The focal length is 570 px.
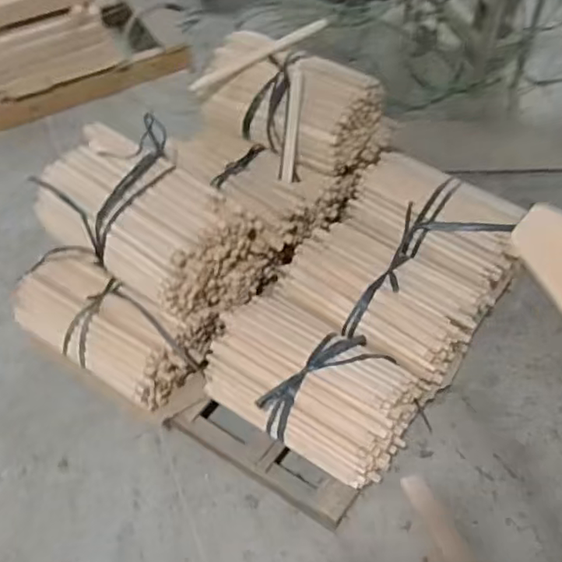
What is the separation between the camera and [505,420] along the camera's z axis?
147.1cm

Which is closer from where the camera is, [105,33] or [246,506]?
[246,506]

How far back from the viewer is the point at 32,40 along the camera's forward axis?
229.5 centimetres

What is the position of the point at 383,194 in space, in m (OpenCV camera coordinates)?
(0.288, -0.219, 1.638)

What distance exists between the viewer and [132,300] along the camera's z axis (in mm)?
1395

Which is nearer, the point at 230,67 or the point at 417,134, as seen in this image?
the point at 230,67

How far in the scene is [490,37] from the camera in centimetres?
235.4

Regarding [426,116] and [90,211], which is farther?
[426,116]

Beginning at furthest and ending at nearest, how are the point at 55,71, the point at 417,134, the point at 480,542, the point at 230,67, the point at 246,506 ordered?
1. the point at 55,71
2. the point at 417,134
3. the point at 230,67
4. the point at 246,506
5. the point at 480,542

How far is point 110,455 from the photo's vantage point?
1.460 m

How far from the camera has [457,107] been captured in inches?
87.93

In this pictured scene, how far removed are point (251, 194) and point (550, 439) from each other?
0.998 metres

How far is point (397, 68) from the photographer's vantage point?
2.415 metres

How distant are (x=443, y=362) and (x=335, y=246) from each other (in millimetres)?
408

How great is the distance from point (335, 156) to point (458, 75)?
1.071m

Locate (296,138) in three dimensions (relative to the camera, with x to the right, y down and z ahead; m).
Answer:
(0.049, -0.353, 1.614)

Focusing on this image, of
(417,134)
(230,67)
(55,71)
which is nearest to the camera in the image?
(230,67)

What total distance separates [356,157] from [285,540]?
1.073 metres

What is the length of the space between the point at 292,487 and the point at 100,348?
0.573 m

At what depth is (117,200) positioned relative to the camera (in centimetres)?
134.4

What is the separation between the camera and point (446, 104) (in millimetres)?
2257

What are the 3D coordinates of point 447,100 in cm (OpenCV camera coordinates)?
(63.8, -65.3, 230.4)

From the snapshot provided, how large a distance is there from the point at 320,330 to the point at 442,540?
57.0 cm
